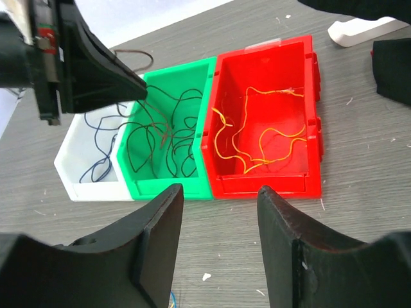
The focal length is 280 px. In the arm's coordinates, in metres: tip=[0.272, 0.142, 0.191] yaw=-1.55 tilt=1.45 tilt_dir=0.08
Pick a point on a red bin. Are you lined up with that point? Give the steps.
Red bin: at (313, 135)
Where the gripper would land if lowered vertically: (292, 258)
Error right in the picture ~ 0.050 m
Error up in the picture ~ 0.091 m
Picture right, in the arm's axes = (cos(yaw), sin(yaw)) = (cos(-1.55), sin(-1.55)) = (0.021, -1.000)
Picture up, in the arm's axes = (-sin(yaw), cos(yaw)) = (1.000, 0.021)
Move = error right * picture right + error up * picture up = 0.050 * (0.021, -1.000) + 0.091 * (1.000, 0.021) = (0.092, -0.048) m
New position = tip + move = (0.272, 0.142) + (0.092, -0.048) = (0.364, 0.094) m
Length of the move = sqrt(0.092**2 + (-0.048)**2) = 0.104 m
Lined up (within 0.02 m)? 0.104 >= 0.02, so no
